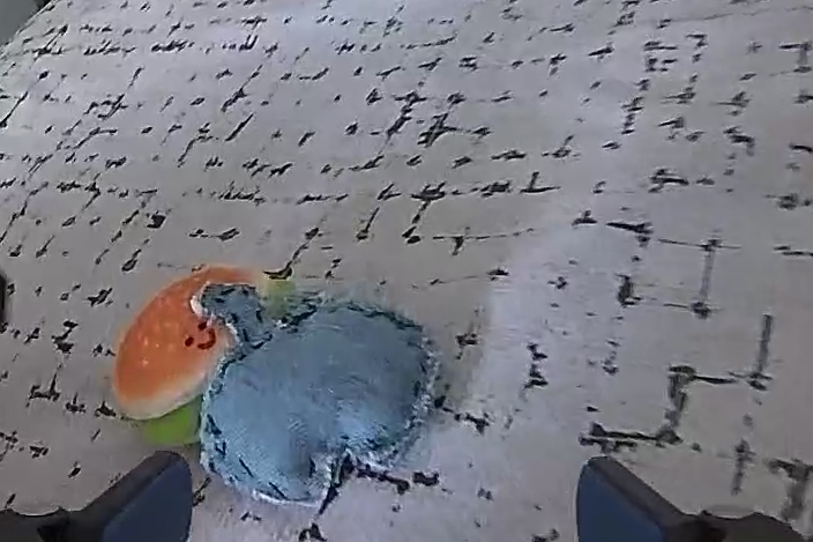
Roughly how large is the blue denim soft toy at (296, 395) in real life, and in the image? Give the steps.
True size ≈ 6.1 cm
Opposite edges: (206, 389), (432, 406)
Size in the image = √((432 − 206)² + (406 − 389)²) = 227 px
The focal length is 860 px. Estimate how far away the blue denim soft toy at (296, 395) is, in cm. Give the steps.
Distance = focal length × true size ÷ size in the image = 860 × 6.1 ÷ 227 = 23.1 cm
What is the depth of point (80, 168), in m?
0.41
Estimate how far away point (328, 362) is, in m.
0.22
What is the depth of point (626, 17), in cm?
34.3
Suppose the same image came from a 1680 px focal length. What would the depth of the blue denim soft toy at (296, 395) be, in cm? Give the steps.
Distance = focal length × true size ÷ size in the image = 1680 × 6.1 ÷ 227 = 45.1 cm
